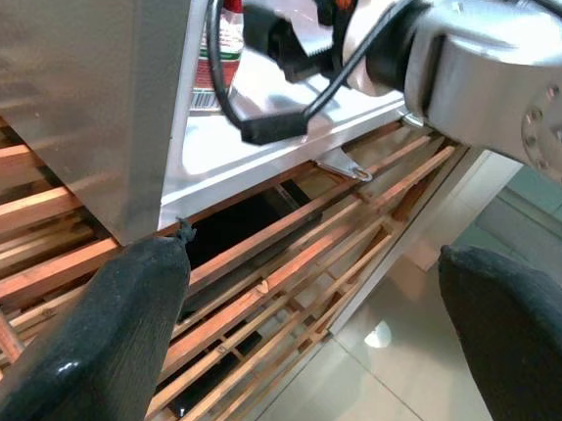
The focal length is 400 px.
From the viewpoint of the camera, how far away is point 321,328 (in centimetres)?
86.4

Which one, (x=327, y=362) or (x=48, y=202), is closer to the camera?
(x=48, y=202)

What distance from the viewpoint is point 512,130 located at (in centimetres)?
17.4

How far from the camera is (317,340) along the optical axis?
88.8cm

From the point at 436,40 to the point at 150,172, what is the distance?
148 millimetres

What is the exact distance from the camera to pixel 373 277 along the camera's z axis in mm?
757

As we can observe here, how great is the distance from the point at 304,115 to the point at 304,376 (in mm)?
764

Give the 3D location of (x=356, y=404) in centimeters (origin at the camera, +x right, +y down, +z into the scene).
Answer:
(16.3, 41.8, 85.0)

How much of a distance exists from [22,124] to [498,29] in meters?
0.239

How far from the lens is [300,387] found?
84.2 cm

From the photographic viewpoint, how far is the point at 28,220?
0.217 meters

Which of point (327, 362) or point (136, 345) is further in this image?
point (327, 362)

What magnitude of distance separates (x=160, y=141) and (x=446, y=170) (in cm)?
51.7

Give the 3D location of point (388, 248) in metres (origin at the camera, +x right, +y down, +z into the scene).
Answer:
(0.189, 0.068, 0.706)

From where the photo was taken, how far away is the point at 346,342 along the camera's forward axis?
92.5 centimetres

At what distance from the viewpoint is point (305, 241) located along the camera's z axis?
329 mm

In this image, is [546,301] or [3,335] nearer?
[546,301]
